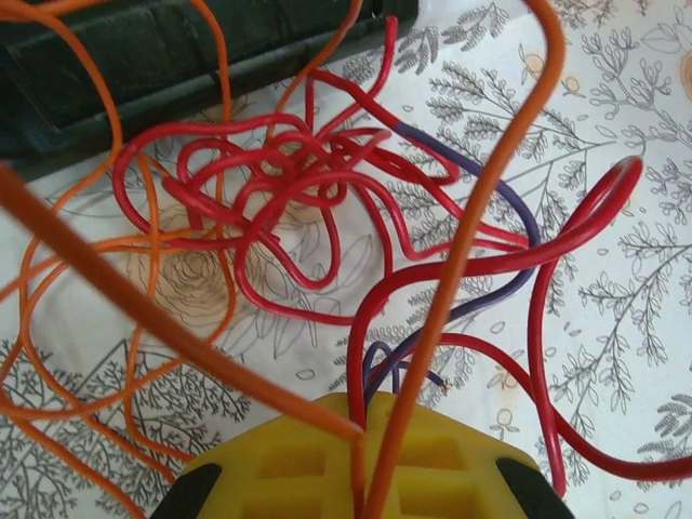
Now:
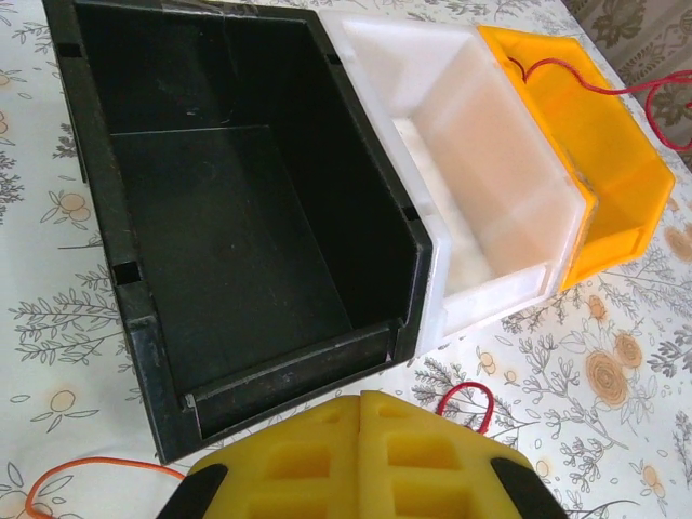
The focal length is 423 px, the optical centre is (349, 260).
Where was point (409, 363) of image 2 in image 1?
[419, 69]
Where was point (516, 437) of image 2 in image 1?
[583, 161]
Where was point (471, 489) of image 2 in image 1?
on the gripper
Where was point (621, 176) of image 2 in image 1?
out of view
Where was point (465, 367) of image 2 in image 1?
[504, 73]
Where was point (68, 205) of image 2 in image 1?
out of view
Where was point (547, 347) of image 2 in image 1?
[623, 46]
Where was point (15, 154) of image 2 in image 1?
out of view
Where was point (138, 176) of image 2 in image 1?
out of view
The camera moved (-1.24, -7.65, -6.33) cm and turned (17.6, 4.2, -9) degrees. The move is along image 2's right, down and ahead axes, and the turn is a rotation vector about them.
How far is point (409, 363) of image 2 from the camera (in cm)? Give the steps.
In image 1: (419, 69)
Lens distortion: small
Corrected for the turn = (419, 69) rotated by (-17.6, -4.2, 9) degrees = (400, 220)
Disparity in y = 220 - 363 = -143 px
Pixels from centre = 220 - 260 = -40 px
Depth = (focal length * move down - pixels from centre * move ahead) / disparity = (423 * (-7.65) - (-40) * (-6.33)) / (-143) = (-3235.95 - 253.2) / (-143) = -3489.15 / (-143) = 24.4 cm
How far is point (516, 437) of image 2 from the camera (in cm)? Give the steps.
In image 1: (583, 161)
Lens distortion: small
Corrected for the turn = (583, 161) rotated by (-17.6, -4.2, 9) degrees = (544, 327)
Disparity in y = 327 - 437 = -110 px
Pixels from centre = 327 - 260 = 67 px
Depth = (focal length * move down - pixels from centre * move ahead) / disparity = (423 * (-7.65) - 67 * (-6.33)) / (-110) = (-3235.95 - (-424.11)) / (-110) = -2811.84 / (-110) = 25.6 cm
